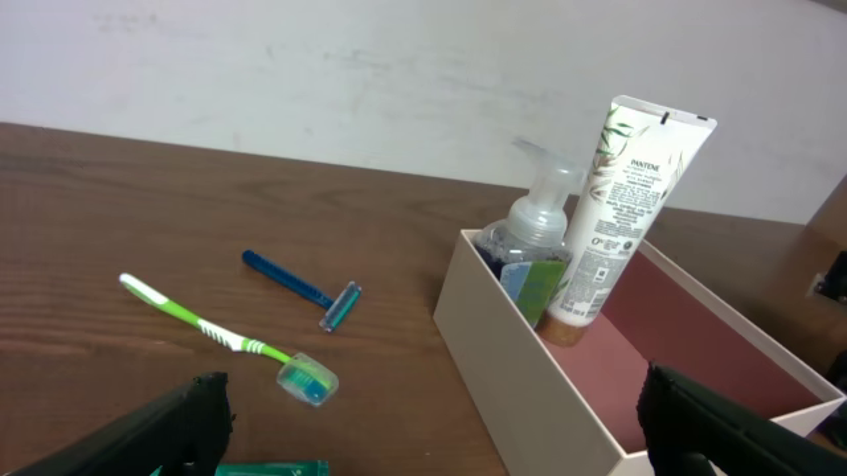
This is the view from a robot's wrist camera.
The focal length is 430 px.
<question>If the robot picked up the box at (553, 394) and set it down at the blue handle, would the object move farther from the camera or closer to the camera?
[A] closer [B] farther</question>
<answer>[B]</answer>
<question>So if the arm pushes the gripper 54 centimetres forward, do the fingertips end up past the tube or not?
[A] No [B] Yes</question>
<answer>[B]</answer>
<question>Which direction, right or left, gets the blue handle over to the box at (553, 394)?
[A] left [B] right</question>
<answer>[B]</answer>
